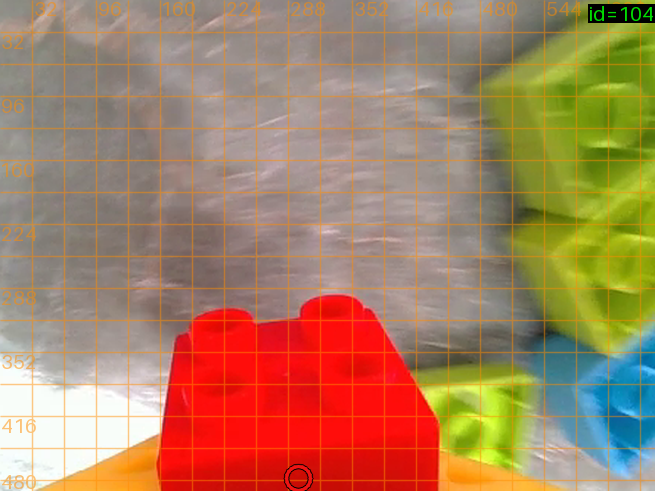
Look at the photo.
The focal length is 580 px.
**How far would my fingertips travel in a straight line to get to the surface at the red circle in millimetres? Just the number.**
38

